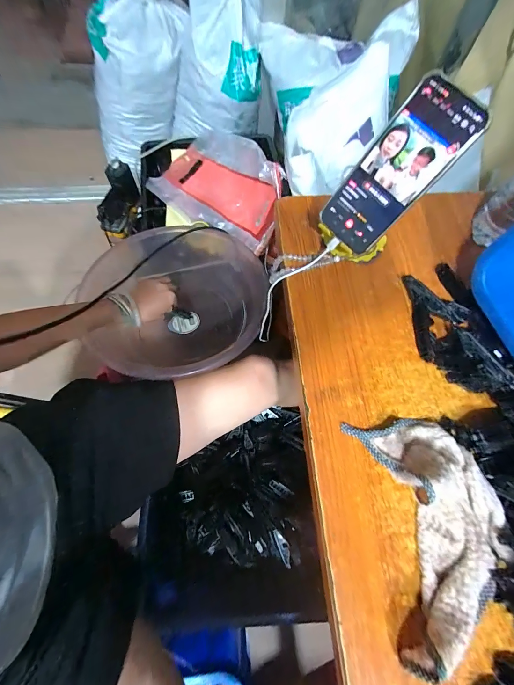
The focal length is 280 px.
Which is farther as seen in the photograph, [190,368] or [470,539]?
[190,368]

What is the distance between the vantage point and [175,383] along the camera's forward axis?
467 mm

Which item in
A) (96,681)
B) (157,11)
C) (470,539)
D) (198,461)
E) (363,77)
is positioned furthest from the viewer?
(157,11)

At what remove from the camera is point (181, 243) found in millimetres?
716

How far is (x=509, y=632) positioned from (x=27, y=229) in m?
1.63

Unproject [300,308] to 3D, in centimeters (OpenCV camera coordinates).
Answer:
(5.7, -4.4, 36.3)

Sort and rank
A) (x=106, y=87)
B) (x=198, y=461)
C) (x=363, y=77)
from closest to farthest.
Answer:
(x=198, y=461), (x=363, y=77), (x=106, y=87)

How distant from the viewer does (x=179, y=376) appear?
18.40 inches

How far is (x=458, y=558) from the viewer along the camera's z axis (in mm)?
252

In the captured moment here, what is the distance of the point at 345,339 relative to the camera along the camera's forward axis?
350mm

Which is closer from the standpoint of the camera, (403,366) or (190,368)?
(403,366)

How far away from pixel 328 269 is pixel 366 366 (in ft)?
0.46

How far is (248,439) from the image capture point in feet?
2.01

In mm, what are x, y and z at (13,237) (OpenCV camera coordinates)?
(-978, -421, 1126)

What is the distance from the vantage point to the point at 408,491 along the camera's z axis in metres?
0.29

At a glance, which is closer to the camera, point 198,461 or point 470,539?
point 470,539

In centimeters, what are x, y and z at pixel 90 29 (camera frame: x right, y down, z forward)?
(-47.8, -89.8, 80.4)

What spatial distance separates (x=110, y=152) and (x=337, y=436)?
1.30 metres

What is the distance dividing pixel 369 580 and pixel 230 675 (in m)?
0.40

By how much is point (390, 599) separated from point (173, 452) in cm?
33.8

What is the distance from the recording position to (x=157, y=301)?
1.574ft

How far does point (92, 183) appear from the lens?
3.909 feet

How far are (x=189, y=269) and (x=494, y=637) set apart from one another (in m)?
0.75
